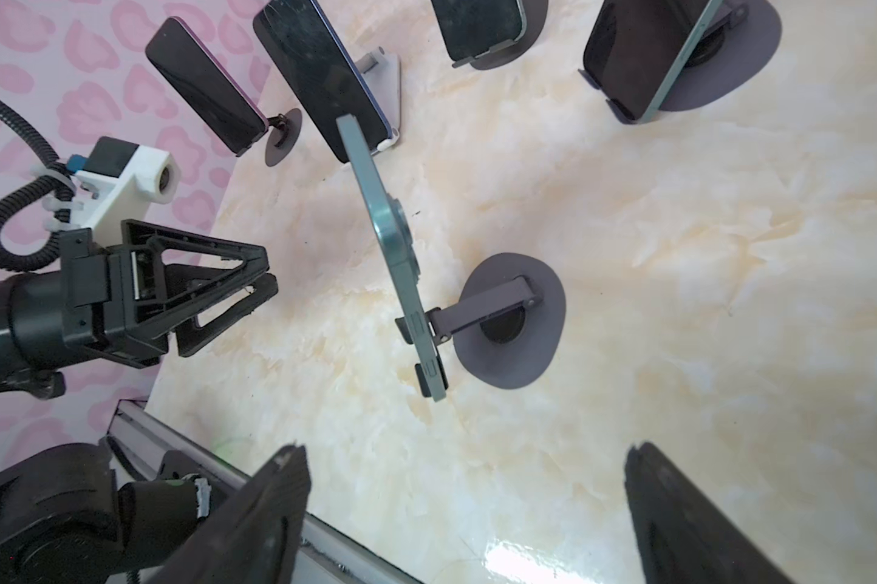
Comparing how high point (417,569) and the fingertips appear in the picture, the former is lower.
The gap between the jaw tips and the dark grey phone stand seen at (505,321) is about 175 mm.
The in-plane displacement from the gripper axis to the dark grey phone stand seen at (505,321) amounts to 30 mm to the right and 79 mm down.
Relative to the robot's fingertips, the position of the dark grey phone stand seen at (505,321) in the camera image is higher.
